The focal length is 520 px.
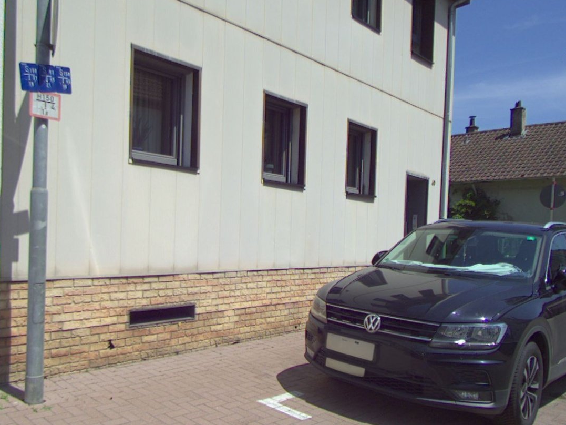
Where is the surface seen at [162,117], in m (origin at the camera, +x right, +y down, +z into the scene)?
(-1.47, -1.10, 6.23)

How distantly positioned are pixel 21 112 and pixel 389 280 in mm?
3345

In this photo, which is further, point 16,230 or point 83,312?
point 83,312

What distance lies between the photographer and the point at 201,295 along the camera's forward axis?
19.2ft

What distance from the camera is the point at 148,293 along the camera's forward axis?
5.24 meters

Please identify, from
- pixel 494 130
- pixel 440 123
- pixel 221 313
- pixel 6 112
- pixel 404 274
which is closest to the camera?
pixel 6 112

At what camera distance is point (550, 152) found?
864 inches

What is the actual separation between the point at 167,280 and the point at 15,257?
66.6 inches

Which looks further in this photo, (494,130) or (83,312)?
(494,130)

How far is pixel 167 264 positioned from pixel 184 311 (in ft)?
2.41

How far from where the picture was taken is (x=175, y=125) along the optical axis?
5920 mm

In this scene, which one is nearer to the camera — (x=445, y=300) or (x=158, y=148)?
(x=445, y=300)

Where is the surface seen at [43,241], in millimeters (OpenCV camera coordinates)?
(-2098, 239, 4344)

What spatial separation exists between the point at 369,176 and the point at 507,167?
14619 millimetres

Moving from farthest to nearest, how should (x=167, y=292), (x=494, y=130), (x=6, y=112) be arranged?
(x=494, y=130) → (x=167, y=292) → (x=6, y=112)

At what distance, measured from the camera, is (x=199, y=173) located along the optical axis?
19.2 ft

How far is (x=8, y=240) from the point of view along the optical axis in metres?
4.10

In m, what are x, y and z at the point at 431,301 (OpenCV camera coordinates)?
(1.13, 0.67, 4.21)

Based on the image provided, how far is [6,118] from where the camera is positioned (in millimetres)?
4063

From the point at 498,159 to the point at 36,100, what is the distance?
21.9 m

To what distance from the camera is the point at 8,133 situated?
4.09m

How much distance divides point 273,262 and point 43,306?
3230mm

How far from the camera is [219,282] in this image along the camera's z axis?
19.9 ft
